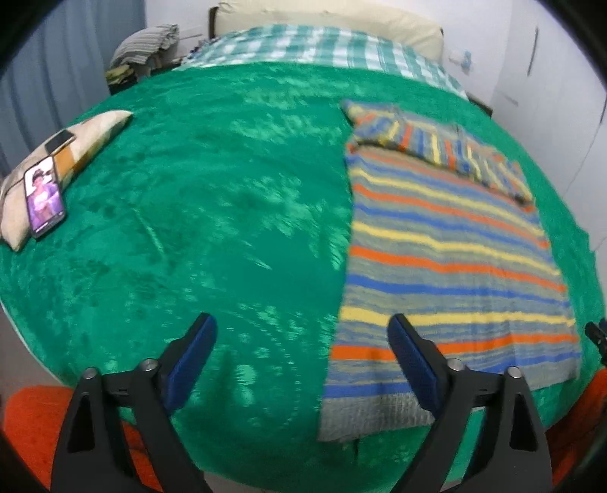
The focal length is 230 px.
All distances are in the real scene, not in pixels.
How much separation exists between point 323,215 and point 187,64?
1.642 metres

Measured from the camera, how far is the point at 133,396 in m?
0.049

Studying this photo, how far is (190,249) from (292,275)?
0.096 meters

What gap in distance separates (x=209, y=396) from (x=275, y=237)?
5.69 inches

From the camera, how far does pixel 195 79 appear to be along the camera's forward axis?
0.601m

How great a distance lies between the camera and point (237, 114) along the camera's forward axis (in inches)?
14.31

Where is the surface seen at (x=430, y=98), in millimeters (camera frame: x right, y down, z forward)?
(461, -536, 591)

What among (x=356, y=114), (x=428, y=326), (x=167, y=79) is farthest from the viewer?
(x=167, y=79)

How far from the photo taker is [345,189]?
0.253m

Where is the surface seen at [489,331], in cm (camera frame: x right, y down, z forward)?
(17.7, 7.4, 15.2)

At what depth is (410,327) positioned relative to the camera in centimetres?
9.6

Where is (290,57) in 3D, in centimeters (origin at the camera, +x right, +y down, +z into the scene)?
(-4.6, -102.1, 92.1)

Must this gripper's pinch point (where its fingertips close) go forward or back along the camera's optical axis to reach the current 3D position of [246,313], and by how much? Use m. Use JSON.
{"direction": "forward", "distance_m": 0.038}

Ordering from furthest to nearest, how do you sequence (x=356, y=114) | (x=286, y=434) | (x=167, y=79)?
(x=167, y=79) → (x=356, y=114) → (x=286, y=434)

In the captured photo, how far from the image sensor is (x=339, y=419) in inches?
4.86

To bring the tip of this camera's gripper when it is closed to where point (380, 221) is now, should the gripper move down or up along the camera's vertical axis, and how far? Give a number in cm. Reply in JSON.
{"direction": "up", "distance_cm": 6.3}

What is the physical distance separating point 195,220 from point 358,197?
0.553 feet

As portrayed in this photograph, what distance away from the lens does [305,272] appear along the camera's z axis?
0.191 metres

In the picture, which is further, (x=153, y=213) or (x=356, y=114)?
(x=356, y=114)

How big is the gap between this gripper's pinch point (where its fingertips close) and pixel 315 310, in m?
0.045

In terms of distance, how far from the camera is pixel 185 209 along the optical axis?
8.81 inches

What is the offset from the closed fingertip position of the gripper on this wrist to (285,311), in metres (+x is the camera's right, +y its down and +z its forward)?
(-0.009, 0.011, 0.041)

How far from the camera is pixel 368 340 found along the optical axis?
0.505 ft

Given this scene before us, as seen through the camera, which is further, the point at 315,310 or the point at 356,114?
the point at 356,114

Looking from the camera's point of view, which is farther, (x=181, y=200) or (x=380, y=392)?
(x=181, y=200)

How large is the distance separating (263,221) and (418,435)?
233mm

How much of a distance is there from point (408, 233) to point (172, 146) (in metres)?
0.353
